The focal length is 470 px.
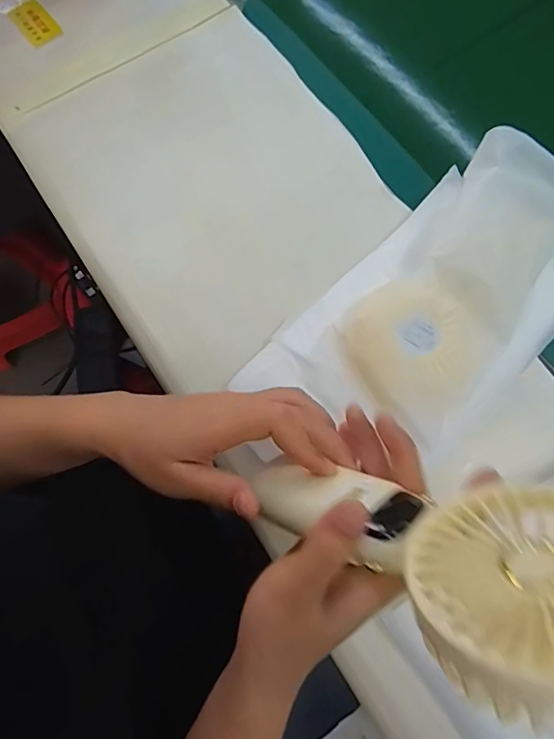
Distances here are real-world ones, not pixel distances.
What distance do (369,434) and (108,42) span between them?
494 mm

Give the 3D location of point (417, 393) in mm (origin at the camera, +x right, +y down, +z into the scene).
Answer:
(100, 16, 329)

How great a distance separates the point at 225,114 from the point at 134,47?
0.127 metres

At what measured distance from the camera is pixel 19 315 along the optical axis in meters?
1.034

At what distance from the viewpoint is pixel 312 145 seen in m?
0.457

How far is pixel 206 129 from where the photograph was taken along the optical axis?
18.30 inches

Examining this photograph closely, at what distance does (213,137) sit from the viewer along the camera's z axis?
0.467m

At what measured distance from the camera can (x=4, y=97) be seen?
471 mm

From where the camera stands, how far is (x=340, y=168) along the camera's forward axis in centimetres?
45.6

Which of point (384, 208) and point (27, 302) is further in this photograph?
point (27, 302)

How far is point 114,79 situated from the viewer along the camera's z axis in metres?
0.464

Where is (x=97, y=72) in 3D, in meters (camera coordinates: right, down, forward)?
(-0.181, -0.303, 0.468)

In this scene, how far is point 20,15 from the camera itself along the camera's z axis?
1.617ft

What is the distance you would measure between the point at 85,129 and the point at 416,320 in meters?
0.370

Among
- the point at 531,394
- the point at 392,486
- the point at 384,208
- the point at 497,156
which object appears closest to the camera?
the point at 392,486

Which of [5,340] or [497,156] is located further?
[5,340]

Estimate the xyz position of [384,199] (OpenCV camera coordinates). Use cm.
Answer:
(10.5, -16.6, 44.5)

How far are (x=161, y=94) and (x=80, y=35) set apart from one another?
0.451 feet

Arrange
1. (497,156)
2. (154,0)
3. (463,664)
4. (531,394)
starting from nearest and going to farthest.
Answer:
(463,664) → (497,156) → (531,394) → (154,0)

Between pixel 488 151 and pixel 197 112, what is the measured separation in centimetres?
28.3

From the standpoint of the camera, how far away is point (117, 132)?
0.457 metres

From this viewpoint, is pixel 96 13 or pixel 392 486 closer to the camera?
pixel 392 486

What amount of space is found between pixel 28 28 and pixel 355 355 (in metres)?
0.496
